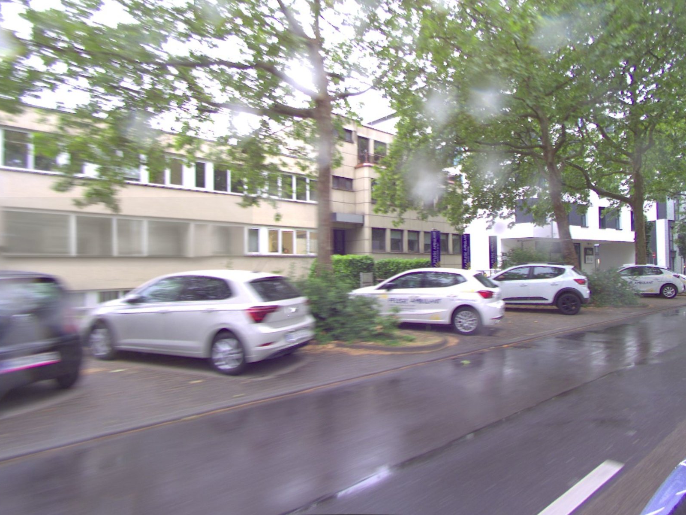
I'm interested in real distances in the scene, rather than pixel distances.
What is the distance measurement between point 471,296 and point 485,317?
20.7 inches

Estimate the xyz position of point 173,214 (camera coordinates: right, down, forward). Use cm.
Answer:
(-729, -179, 1849)

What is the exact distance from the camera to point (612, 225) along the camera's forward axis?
41.9m

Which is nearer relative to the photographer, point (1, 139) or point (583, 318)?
point (583, 318)

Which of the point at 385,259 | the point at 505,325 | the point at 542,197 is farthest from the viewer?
the point at 542,197

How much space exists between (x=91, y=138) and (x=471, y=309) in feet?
32.4

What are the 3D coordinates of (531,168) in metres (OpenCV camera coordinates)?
(11.13, -5.08, 24.85)

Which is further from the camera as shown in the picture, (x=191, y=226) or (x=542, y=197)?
(x=542, y=197)

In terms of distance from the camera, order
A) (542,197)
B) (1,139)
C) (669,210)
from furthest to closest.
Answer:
(669,210), (542,197), (1,139)

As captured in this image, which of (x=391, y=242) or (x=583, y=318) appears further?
(x=391, y=242)

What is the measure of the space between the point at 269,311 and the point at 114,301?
2.88 meters

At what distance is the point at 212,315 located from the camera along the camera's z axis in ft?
20.4

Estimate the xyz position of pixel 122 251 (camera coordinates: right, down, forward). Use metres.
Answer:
(-8.83, -0.23, 17.27)

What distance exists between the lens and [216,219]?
19741mm

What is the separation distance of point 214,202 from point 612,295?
16628 millimetres

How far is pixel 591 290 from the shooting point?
12.9 meters

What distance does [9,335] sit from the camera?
4658mm

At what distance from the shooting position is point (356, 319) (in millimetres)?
8422

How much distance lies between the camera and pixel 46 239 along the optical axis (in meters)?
20.6

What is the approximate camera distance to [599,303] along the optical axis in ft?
48.9

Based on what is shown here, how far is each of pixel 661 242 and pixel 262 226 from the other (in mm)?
49992

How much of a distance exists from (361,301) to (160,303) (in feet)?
11.9

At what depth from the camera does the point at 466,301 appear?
9388mm
